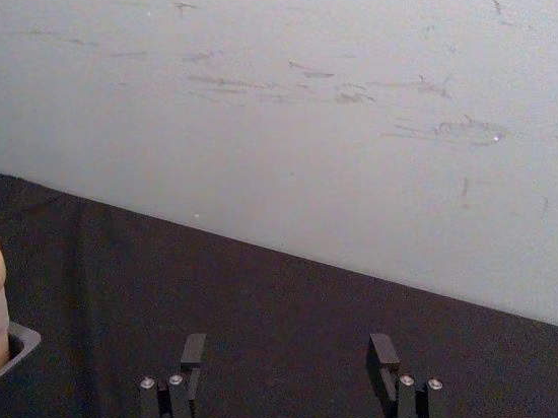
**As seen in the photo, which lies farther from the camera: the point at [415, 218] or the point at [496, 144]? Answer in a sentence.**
The point at [415, 218] is the farther one.

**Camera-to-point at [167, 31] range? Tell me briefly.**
Around 14.4 in.

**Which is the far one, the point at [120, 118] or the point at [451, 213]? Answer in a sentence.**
The point at [120, 118] is more distant.

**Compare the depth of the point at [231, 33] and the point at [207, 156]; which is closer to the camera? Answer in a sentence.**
The point at [231, 33] is closest.

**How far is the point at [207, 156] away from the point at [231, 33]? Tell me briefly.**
Estimated: 4.7 in.

